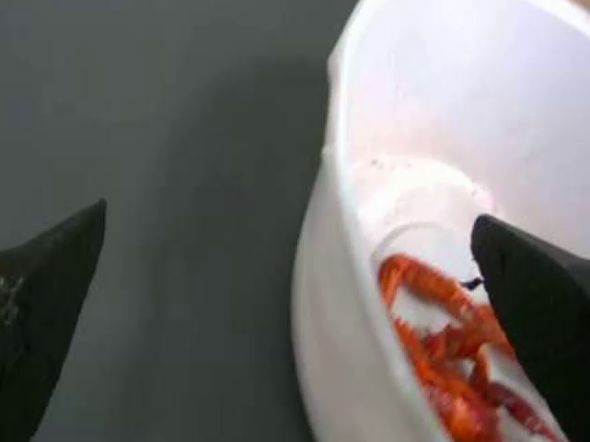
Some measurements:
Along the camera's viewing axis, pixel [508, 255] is 110 millimeters out.
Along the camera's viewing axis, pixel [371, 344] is 123 millimeters out.
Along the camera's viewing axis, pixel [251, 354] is 210 millimeters out.
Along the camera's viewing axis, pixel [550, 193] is 263 millimeters out.
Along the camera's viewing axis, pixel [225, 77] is 277 millimeters out.
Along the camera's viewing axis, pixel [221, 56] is 283 millimeters out.
